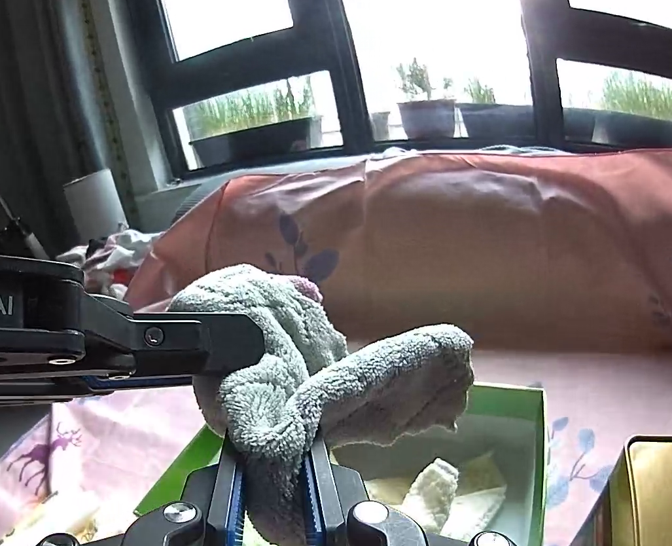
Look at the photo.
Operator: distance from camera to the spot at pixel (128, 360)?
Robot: 8.8 cm
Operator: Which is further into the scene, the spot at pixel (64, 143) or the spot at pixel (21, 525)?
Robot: the spot at pixel (64, 143)
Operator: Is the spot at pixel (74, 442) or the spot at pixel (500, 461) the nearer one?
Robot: the spot at pixel (500, 461)
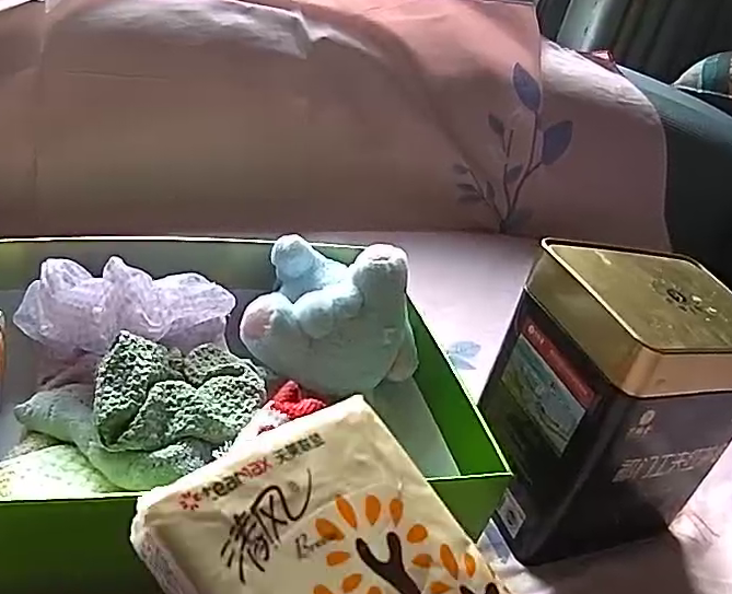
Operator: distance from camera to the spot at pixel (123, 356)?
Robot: 28.1 cm
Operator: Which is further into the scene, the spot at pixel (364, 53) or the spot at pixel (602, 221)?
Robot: the spot at pixel (602, 221)
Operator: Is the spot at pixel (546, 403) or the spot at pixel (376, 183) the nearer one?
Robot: the spot at pixel (546, 403)
